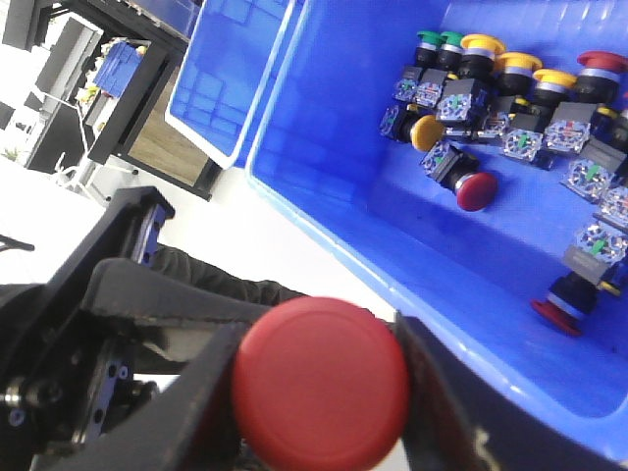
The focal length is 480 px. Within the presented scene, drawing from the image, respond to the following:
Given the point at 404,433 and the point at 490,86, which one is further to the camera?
the point at 490,86

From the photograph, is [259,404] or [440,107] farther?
[440,107]

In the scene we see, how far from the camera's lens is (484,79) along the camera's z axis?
43.3 cm

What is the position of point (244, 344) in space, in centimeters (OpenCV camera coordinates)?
(-1.3, 2.4, 9.8)

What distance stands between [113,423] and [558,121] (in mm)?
364

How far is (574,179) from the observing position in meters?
0.355

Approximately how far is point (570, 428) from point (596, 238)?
0.177 meters

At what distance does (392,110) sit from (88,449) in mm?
517

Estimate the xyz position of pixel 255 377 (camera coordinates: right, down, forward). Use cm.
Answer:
(-1.1, 2.9, 9.3)

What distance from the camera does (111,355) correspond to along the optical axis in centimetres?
16.8

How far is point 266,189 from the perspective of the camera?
0.458 m

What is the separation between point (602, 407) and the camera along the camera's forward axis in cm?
20.9

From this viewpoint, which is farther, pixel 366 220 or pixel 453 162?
pixel 366 220

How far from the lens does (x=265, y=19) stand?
0.895 meters

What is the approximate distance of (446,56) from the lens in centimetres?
49.0

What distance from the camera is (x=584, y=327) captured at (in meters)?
0.336

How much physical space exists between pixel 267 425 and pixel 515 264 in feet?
1.191
